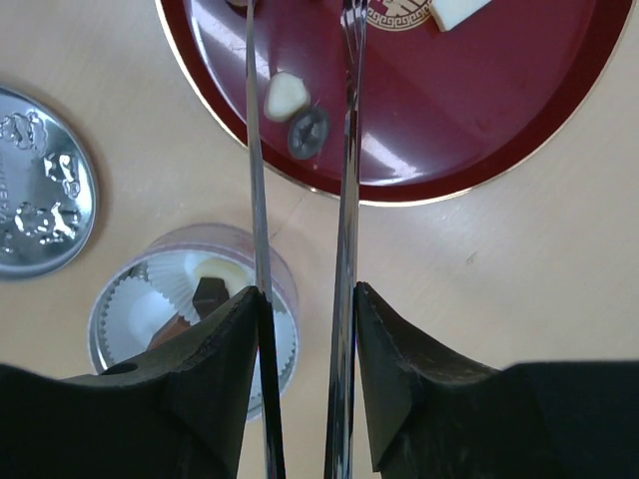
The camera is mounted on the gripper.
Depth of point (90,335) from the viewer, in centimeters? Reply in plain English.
Point (90,335) is at a depth of 25.0 cm.
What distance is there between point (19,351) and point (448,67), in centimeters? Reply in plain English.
Straight-line distance, point (19,351) to point (448,67): 39.4 cm.
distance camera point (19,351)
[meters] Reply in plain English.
The estimated depth of point (19,351) from the camera is 0.312 m.
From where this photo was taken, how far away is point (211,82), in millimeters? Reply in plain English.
Point (211,82) sits 259 mm from the camera.
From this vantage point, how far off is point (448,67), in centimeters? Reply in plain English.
The depth of point (448,67) is 27.4 cm.
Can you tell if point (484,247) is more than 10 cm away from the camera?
yes
